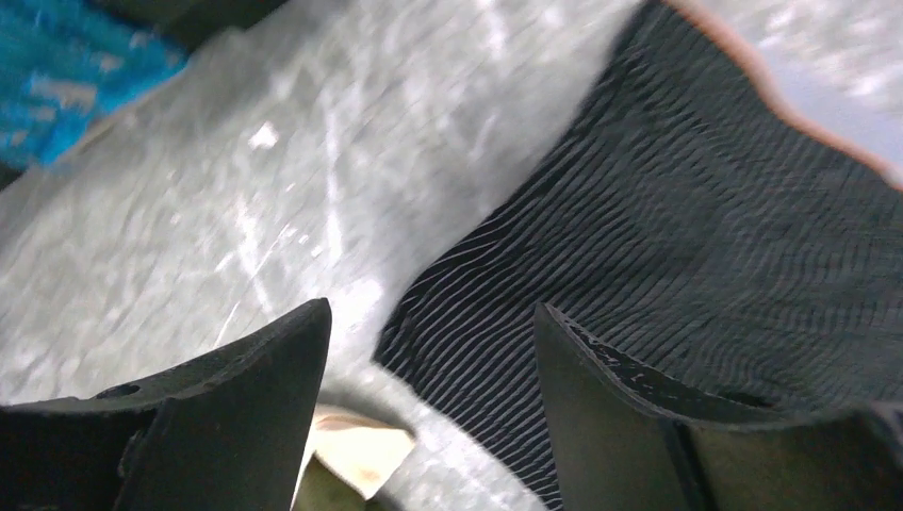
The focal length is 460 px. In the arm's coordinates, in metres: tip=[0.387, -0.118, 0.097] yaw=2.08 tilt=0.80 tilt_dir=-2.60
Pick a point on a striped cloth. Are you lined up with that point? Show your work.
Striped cloth: pixel (698, 229)
Going straight down, the gripper lands at: (443, 278)
Gap right in the image ≈ 0.123 m
Gap up in the image ≈ 0.027 m
Image right, in the arm's axes = (cos(yaw), sin(yaw)) = (cos(2.08), sin(2.08)) = (-0.487, 0.873)
Image up, in the arm's axes = (-sin(yaw), cos(yaw)) = (-0.873, -0.487)
Move = gap right * image right + gap up * image up = 0.123 * (-0.487, 0.873) + 0.027 * (-0.873, -0.487) = (-0.083, 0.094) m
Target = tip + move = (0.387, -0.118) + (-0.083, 0.094) = (0.304, -0.024) m
Distance to move = sqrt((-0.083)^2 + 0.094^2) = 0.125 m
Lined up (within 0.02 m)? 0.125 >= 0.02, so no
